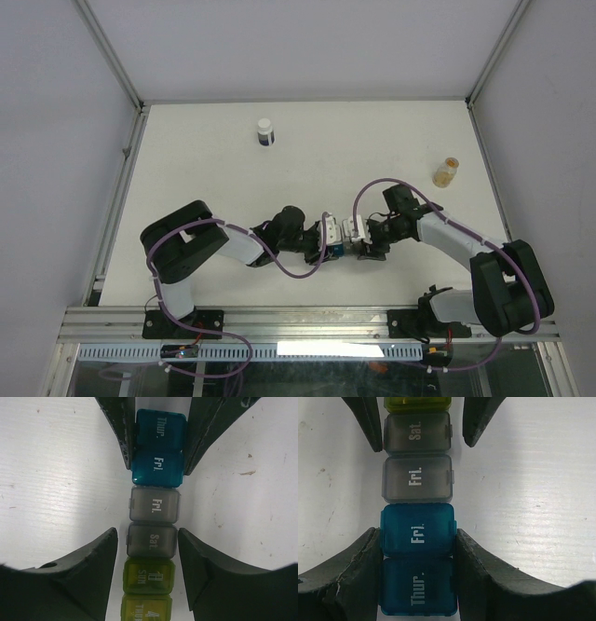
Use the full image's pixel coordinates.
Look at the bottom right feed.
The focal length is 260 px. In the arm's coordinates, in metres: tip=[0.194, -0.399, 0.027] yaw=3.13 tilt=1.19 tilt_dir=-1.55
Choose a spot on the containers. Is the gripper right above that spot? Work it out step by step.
Containers: pixel (417, 479)
Going straight down, the gripper lands at: (418, 535)
Gap right in the image ≈ 0.001 m
Gap up in the image ≈ 0.028 m
Image right, in the arm's axes = (cos(yaw), sin(yaw)) = (cos(3.13), sin(3.13)) = (-1.000, 0.012)
Image up, in the arm's axes = (-sin(yaw), cos(yaw)) = (-0.012, -1.000)
Move = gap right × image right + gap up × image up = 0.001 × (-1.000, 0.012) + 0.028 × (-0.012, -1.000) = (-0.001, -0.028) m
New position = tip + move = (0.194, -0.399) + (-0.001, -0.028) = (0.193, -0.427) m
Length of the move = √((-0.001)² + (-0.028)²) = 0.028 m
Lined up (within 0.02 m)? 0.028 ≥ 0.02, so no
